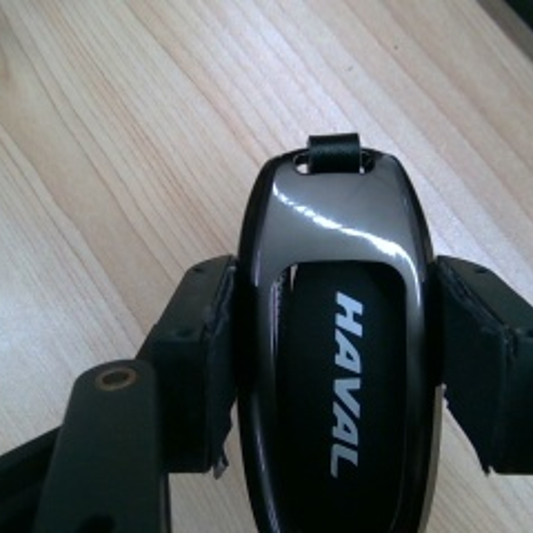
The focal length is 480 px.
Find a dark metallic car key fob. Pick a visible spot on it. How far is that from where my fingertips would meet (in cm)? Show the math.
Where the fingertips would meet: at (332, 294), depth ≈ 11.2 cm
Dark metallic car key fob: at (338, 369), depth ≈ 8.3 cm
Forward = object depth - fingertip depth = 8.3 - 11.2 = -2.9 cm
Right of the fingertips ≈ -0.1 cm
Down from the fingertips ≈ 1.1 cm
Total distance = √(forward² + right² + down²) = √((-2.9)² + (-0.1)² + 1.1²) = 3.1 cm
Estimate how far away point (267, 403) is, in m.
0.082
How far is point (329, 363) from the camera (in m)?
0.083
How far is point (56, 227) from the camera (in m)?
0.177
